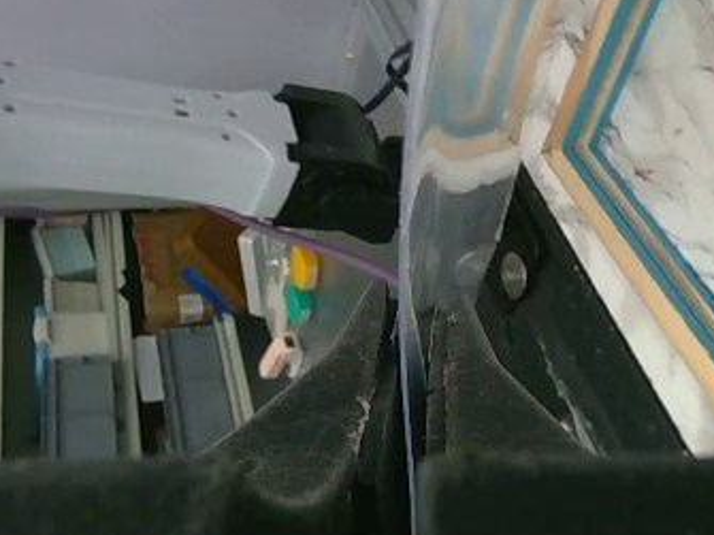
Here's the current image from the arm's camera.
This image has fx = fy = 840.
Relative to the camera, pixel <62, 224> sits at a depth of 292.4 cm.
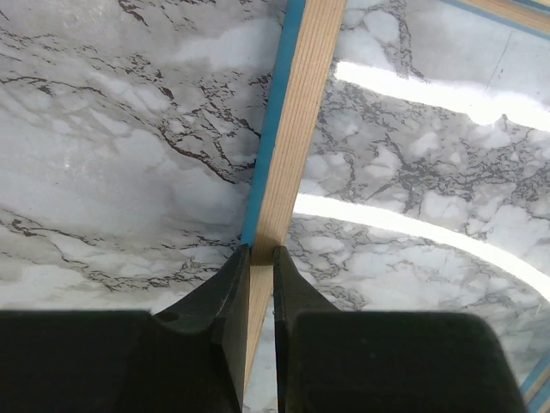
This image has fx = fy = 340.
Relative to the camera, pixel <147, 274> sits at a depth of 16.0 cm.
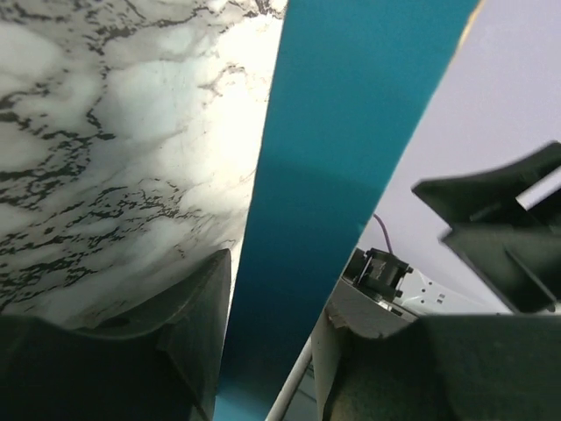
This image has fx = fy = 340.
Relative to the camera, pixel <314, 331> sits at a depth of 10.4 cm.
